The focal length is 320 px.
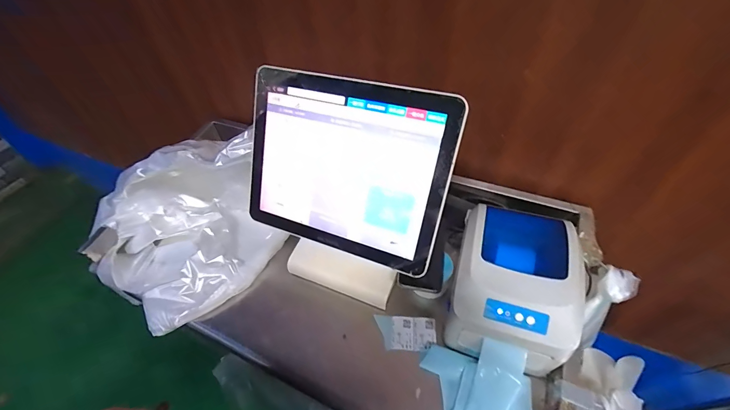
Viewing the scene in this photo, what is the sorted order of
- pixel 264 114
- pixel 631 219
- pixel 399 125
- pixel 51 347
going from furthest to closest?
pixel 51 347 → pixel 631 219 → pixel 264 114 → pixel 399 125

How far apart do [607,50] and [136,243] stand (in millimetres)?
974

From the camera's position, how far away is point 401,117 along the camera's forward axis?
46.4cm

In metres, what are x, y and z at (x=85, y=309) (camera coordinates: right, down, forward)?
(-1.250, 0.468, 1.425)

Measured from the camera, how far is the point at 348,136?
505mm

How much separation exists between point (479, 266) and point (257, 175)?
0.409 meters

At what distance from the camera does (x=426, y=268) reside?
499 millimetres

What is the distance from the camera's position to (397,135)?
47.5 cm

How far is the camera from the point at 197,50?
97.0cm

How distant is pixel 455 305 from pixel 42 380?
5.782ft

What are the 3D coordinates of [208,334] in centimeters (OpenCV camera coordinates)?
(-30.6, 25.4, 62.4)

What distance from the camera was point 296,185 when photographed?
564 millimetres

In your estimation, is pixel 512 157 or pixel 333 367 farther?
pixel 512 157

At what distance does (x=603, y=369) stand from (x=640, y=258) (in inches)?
9.59

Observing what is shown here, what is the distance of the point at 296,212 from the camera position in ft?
1.867

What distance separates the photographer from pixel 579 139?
0.579 m

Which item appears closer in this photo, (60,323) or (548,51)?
(548,51)

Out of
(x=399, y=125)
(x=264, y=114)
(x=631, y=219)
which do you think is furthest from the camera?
(x=631, y=219)

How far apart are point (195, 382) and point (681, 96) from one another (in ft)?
6.001

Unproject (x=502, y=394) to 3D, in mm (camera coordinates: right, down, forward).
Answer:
(203, 279, 470)

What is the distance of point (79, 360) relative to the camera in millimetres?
1338

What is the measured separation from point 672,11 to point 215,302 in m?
0.859

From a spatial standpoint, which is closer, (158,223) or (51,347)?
(158,223)
